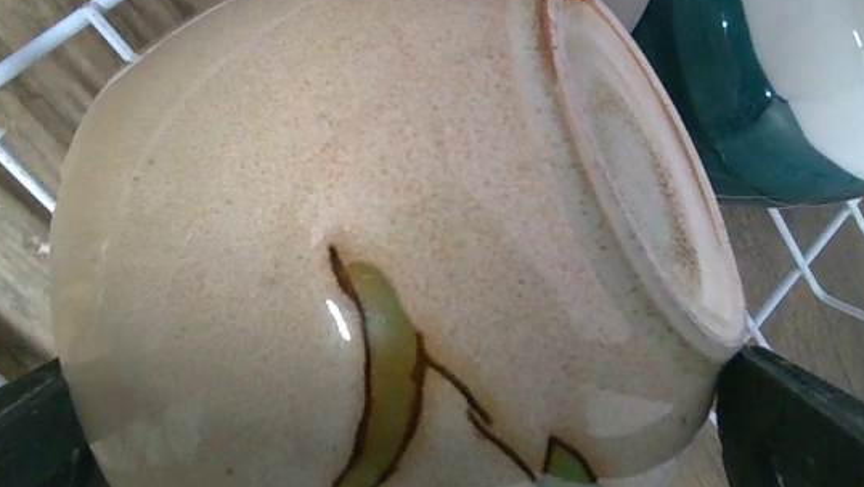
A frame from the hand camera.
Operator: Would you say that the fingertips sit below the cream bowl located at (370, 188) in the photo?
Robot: yes
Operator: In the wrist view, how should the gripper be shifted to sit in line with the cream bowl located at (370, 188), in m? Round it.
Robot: left by 0.01 / up by 0.04
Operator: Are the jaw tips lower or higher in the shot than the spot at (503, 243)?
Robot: lower
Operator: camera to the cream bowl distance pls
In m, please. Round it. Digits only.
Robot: 0.07
